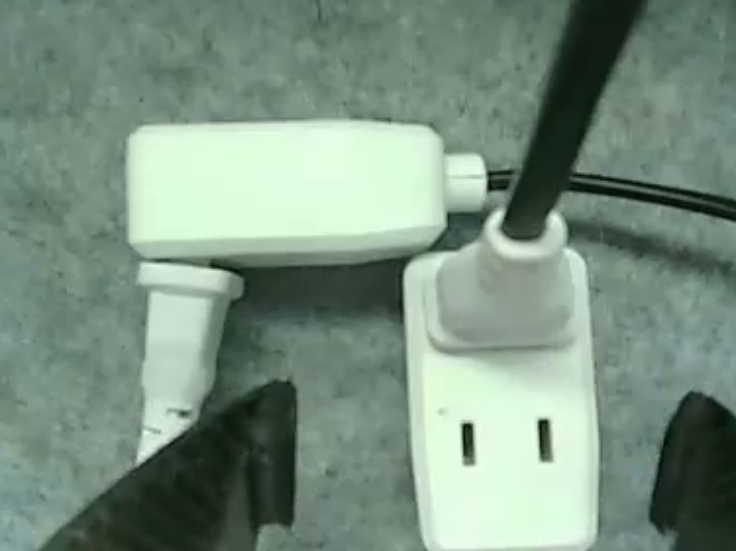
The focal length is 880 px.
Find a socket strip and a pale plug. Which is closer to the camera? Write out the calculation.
Socket strip: at (507, 508), depth ≈ 13.6 cm
Pale plug: at (507, 287), depth ≈ 11.5 cm
Compare the depths: 11.5 < 13.6
Closer: pale plug
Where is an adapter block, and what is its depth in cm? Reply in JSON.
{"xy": [281, 189], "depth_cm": 12.8}
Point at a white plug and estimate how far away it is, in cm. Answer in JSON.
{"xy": [187, 332], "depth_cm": 13.2}
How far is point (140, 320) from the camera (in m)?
0.15
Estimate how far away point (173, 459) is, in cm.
10.5
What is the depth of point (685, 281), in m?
0.15
